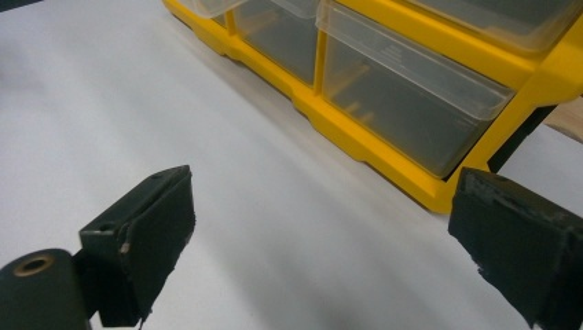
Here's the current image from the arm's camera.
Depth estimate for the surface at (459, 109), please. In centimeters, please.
14.5 centimeters
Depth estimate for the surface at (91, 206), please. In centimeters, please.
21.7 centimeters
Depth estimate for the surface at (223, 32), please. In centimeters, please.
30.4 centimeters
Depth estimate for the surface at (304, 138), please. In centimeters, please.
25.5 centimeters
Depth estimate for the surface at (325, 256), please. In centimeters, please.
19.6 centimeters
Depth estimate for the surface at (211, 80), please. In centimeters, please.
29.8 centimeters
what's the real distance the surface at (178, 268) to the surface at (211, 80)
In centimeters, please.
18.6 centimeters
